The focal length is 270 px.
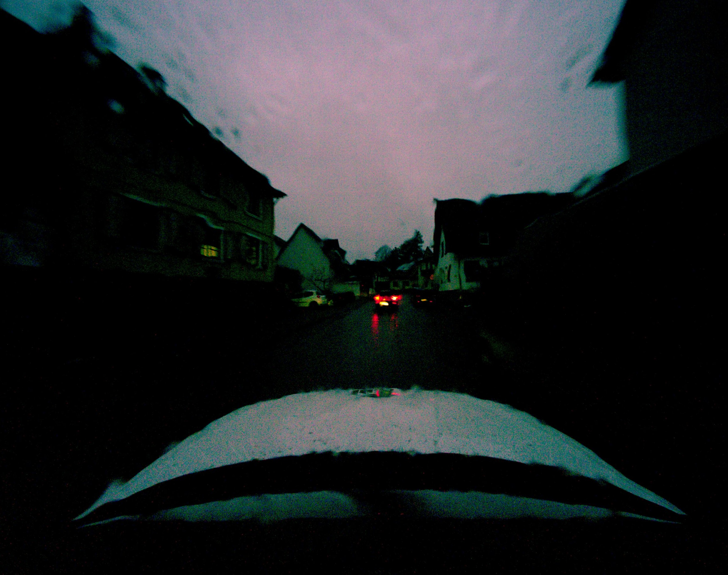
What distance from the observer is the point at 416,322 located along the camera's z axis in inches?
491

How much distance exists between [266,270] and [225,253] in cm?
350

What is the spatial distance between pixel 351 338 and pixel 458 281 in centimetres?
1693

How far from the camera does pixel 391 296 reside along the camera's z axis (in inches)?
742

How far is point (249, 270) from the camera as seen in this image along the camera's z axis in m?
14.7

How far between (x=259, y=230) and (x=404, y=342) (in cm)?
1178

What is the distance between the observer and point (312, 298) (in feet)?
69.0

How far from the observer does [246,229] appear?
47.5 ft

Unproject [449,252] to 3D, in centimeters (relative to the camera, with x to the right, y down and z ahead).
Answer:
(746, -304, 2537)

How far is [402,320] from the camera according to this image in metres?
13.0

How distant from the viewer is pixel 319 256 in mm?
34207

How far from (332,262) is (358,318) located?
69.7 ft

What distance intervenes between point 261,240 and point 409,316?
949 cm

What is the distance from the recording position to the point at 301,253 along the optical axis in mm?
34366

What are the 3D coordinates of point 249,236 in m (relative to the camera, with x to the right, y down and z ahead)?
(-6.49, -2.64, 14.83)

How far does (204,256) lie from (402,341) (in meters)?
9.32

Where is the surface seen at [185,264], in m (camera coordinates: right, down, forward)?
(-7.22, -0.85, 10.71)

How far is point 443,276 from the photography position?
96.0 ft
